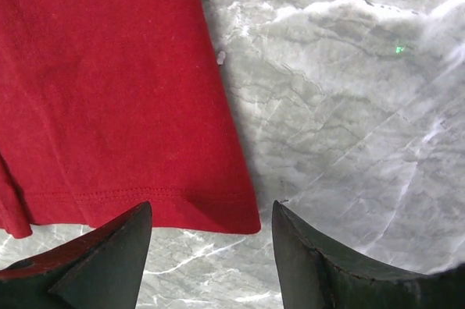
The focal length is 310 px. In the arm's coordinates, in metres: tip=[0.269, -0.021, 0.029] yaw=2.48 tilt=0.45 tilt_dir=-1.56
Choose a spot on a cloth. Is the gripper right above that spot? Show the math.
Cloth: pixel (98, 110)
Spot straight below the gripper: (216, 198)
Offset right in the image ~ -0.064 m
Offset up in the image ~ 0.040 m
Image right, in the arm's axes = (cos(yaw), sin(yaw)) = (cos(2.48), sin(2.48)) = (-0.789, 0.614)
Image up, in the arm's axes = (-sin(yaw), cos(yaw)) = (-0.614, -0.789)
Move = offset right * image right + offset up * image up = -0.064 * (-0.789, 0.614) + 0.040 * (-0.614, -0.789) = (0.026, -0.071) m
Target = tip + move = (0.269, -0.021) + (0.026, -0.071) = (0.295, -0.092) m
Distance to move = sqrt(0.026**2 + (-0.071)**2) = 0.076 m
Lined up (within 0.02 m)? 0.076 >= 0.02, so no
